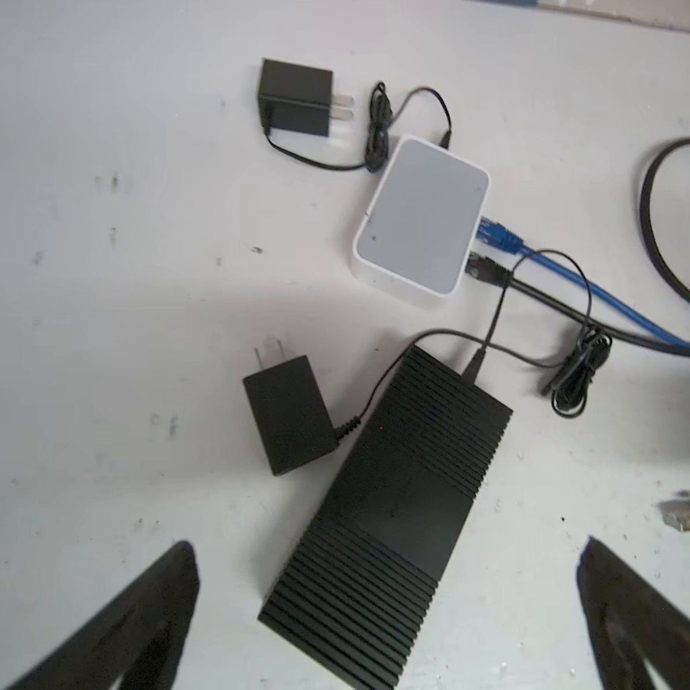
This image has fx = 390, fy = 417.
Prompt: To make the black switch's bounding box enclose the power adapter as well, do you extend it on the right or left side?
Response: Left

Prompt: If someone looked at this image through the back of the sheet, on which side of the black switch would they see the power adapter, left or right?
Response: Right

